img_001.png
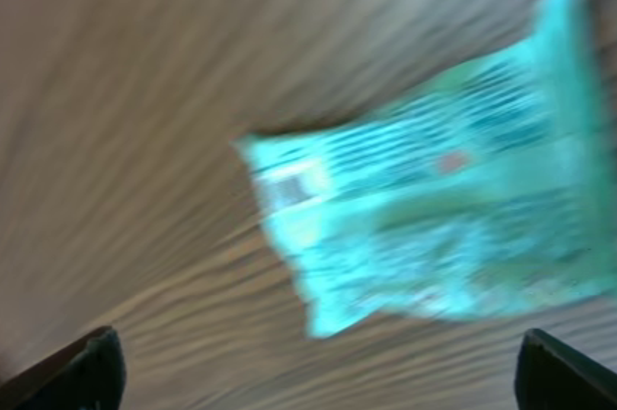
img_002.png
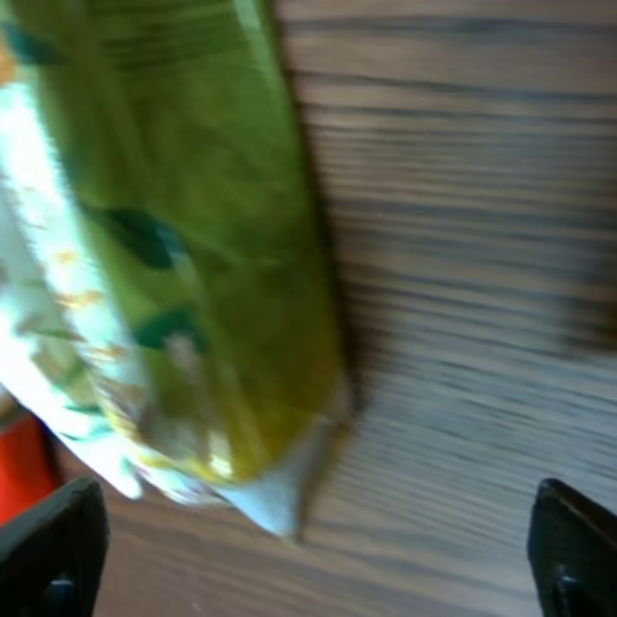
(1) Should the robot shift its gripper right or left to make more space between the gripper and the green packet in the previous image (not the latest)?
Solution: left
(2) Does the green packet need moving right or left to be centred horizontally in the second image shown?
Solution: right
